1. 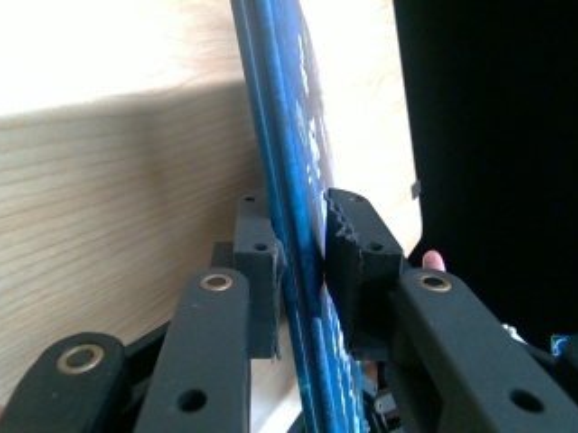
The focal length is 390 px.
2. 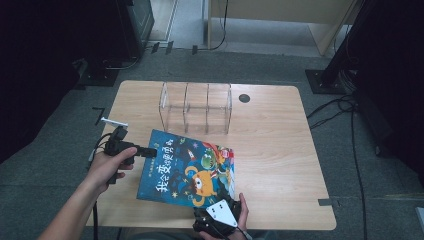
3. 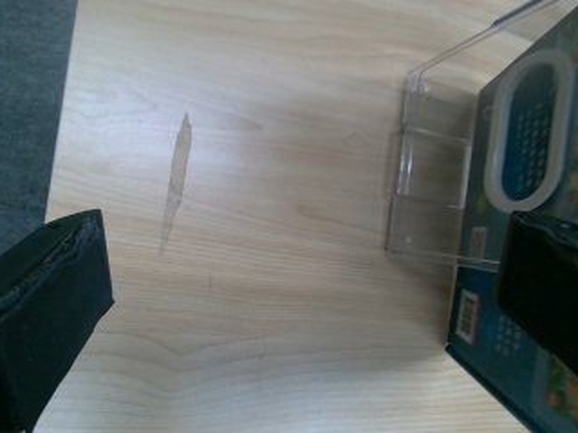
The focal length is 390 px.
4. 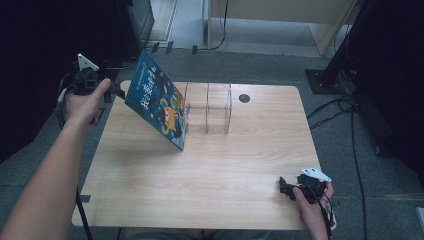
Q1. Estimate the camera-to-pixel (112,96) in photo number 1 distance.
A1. 7.0in

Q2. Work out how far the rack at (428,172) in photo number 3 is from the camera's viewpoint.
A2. 12.6in

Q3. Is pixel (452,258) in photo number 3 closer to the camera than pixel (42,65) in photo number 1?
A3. No

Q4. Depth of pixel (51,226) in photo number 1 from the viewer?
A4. 5.9in

